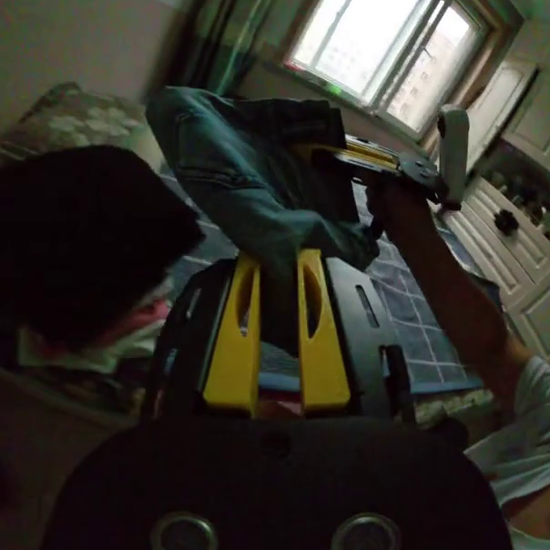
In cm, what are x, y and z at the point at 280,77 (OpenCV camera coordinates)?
(5.5, -205.6, 220.5)

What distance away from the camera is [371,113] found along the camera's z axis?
2679mm

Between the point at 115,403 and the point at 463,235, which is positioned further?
the point at 463,235

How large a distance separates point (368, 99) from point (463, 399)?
3.38 metres

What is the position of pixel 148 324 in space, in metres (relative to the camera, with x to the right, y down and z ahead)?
(-0.253, 0.103, 0.481)

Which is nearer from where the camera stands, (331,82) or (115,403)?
(115,403)

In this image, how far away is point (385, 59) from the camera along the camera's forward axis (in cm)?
238.6

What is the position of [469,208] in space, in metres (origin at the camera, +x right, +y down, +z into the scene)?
(2.154, -0.693, 2.294)

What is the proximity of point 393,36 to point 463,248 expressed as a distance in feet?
9.15

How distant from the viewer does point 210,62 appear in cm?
174.5

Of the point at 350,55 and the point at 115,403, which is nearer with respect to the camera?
the point at 115,403

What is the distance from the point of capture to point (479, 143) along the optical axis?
210.6 cm

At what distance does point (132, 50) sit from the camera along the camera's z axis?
102.7 centimetres

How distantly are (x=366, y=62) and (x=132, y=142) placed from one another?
10.836 ft

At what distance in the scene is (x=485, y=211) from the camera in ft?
6.83

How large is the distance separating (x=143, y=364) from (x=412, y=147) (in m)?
3.80

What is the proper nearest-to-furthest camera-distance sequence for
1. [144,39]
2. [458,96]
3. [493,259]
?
[144,39] → [493,259] → [458,96]

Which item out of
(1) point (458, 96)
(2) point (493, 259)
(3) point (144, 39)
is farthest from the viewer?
(1) point (458, 96)

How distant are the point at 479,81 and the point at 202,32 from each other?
11.530ft

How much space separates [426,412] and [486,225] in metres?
2.26

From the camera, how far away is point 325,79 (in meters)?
2.46

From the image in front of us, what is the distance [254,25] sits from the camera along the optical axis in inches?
64.16

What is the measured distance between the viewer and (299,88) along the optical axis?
2.31 meters
